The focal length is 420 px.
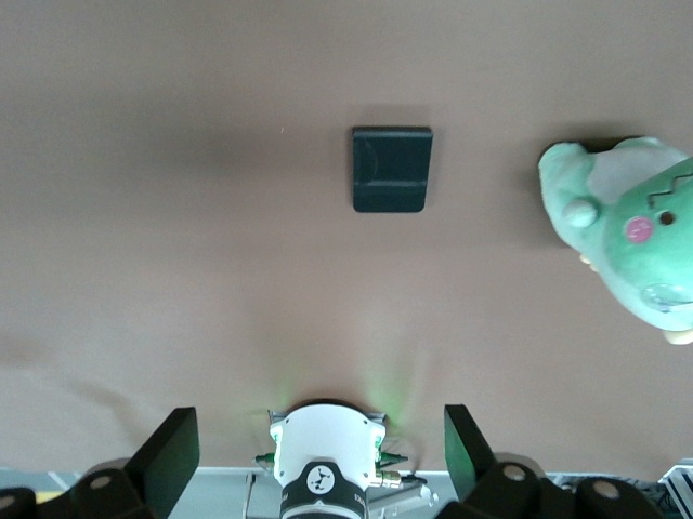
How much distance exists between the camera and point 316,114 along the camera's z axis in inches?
14.57

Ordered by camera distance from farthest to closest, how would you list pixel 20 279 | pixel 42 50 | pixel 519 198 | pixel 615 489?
pixel 20 279, pixel 519 198, pixel 42 50, pixel 615 489

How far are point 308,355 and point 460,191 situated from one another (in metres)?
0.309

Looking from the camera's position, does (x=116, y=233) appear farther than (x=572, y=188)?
Yes

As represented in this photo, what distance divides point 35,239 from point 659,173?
0.592m

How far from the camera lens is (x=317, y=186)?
0.416 m

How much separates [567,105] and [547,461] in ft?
2.201

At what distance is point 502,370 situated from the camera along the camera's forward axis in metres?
0.596

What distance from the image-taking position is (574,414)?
0.666 meters

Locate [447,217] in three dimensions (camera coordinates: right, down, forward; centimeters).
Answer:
(10.3, -4.5, 43.6)

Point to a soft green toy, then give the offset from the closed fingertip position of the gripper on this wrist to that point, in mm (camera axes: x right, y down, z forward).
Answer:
(635, 231), offset (201, -79, 112)

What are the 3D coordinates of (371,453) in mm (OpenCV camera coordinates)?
(35, 295, 640)

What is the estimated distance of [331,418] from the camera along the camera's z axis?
0.630m

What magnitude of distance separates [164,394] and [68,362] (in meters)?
0.142

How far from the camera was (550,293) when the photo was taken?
0.500 m

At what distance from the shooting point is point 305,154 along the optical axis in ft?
1.294

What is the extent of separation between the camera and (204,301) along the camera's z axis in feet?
1.703

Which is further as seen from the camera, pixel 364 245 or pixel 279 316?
pixel 279 316
